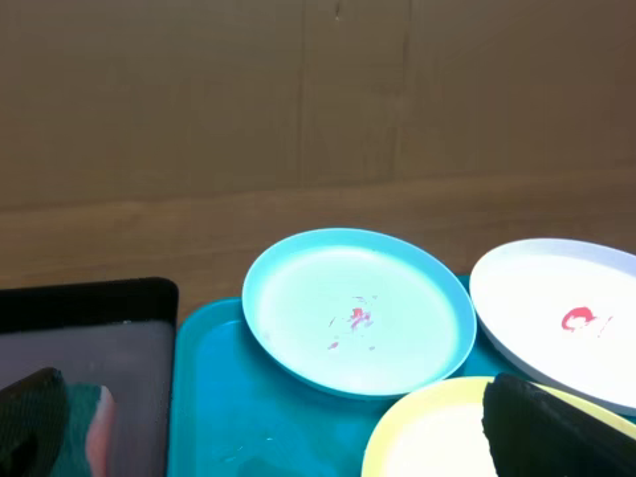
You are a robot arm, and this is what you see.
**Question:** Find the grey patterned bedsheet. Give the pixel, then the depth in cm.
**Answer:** I can't see the grey patterned bedsheet here.

**Question:** What's the range from the camera to the light blue plate at [359, 312]? Answer in a sentence.
**Answer:** The camera is 36.4 centimeters from the light blue plate at [359, 312].

**Question:** Point to a brown cardboard wall.
**Answer:** [117, 92]

**Question:** Locate a white plate and estimate the distance from the camera (cm).
**Answer:** [587, 325], 36.7 centimeters

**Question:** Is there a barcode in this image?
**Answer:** No

**Question:** How far would I have to move to get from the yellow-green plate at [433, 431] to point [595, 162] in a straight line? Answer in a sentence.
**Answer:** My estimate is 66.0 centimeters.

